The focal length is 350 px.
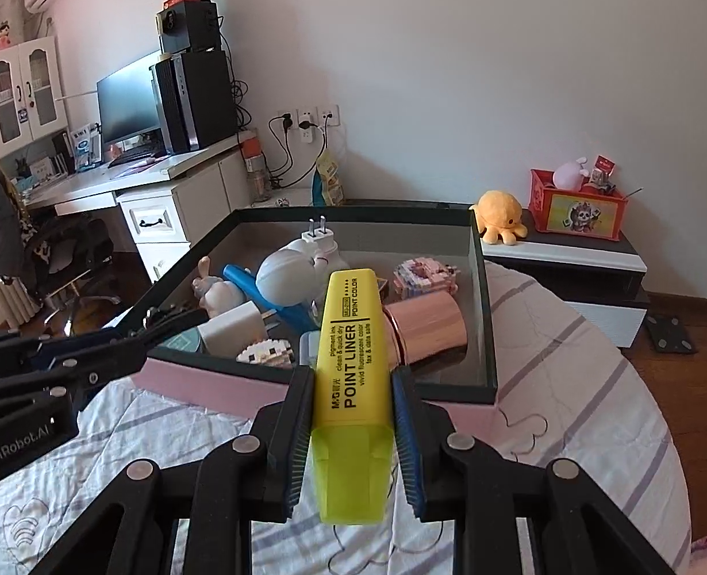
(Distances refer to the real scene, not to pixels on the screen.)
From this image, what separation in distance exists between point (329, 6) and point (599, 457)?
142.8cm

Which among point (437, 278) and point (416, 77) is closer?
point (437, 278)

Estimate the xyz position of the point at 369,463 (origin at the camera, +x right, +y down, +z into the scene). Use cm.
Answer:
(0.5, 5.4, 9.9)

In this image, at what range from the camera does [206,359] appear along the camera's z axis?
0.209 m

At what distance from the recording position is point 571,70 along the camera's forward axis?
900mm

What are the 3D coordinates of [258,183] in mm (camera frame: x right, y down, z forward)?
(-380, -418, 1352)

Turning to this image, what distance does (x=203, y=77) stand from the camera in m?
1.024

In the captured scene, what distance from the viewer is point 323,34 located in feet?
3.494

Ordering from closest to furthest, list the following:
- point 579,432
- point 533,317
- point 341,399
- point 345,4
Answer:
point 341,399 < point 579,432 < point 533,317 < point 345,4

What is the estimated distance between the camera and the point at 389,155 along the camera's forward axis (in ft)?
4.197

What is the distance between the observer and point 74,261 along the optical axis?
134.8 centimetres

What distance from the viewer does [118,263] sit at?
2.000 m

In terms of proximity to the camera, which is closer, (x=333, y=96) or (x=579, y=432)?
(x=579, y=432)

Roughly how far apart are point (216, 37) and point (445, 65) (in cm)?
87.0

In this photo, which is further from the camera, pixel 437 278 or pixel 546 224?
pixel 546 224

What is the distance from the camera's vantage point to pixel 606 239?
100.0cm

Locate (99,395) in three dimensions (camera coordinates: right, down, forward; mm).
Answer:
(-225, 96, 245)

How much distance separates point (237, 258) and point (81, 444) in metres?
0.275

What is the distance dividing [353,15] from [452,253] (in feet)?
3.718

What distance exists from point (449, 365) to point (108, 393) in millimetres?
281

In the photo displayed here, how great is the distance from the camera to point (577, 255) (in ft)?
3.080

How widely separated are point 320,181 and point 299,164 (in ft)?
0.760

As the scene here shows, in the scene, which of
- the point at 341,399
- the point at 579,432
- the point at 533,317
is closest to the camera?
the point at 341,399
